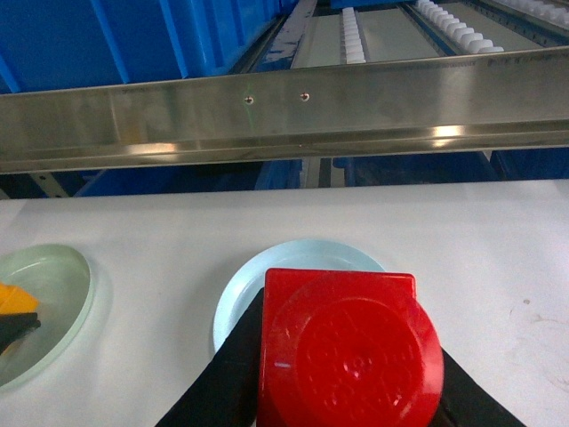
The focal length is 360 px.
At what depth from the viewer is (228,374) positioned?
0.221 feet

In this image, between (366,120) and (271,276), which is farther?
(366,120)

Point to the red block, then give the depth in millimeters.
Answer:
[351, 351], 60 millimeters

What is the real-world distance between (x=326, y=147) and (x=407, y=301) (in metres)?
0.344

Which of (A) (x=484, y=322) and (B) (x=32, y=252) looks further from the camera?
(B) (x=32, y=252)

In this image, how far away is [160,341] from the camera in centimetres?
36.1

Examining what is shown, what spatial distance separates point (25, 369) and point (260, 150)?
12.90 inches

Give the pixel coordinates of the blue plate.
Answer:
(284, 262)

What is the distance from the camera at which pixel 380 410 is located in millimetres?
56

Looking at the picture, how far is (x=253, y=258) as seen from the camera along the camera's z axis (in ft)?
1.302

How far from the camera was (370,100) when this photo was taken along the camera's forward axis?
34.9cm

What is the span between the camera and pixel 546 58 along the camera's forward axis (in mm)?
311

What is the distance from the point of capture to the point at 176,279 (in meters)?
0.411

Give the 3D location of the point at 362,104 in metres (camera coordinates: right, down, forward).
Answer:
(0.070, -0.116, 0.353)

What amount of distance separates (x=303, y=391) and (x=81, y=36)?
40.1 centimetres

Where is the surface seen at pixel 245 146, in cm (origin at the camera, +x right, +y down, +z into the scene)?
(-5.1, -8.4, 40.2)

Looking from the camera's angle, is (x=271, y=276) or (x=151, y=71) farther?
(x=151, y=71)

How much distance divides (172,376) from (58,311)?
16.7cm

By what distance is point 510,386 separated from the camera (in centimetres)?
29.6
